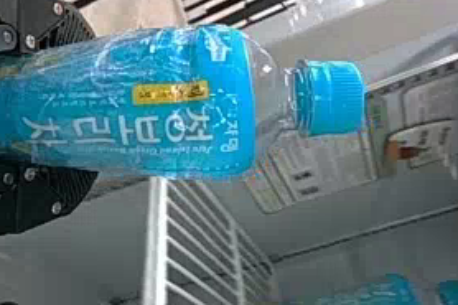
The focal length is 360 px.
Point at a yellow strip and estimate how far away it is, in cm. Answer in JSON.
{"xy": [149, 94], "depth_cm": 10.5}
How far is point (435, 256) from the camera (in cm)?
48.0
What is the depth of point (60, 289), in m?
0.523
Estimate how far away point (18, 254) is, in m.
0.459
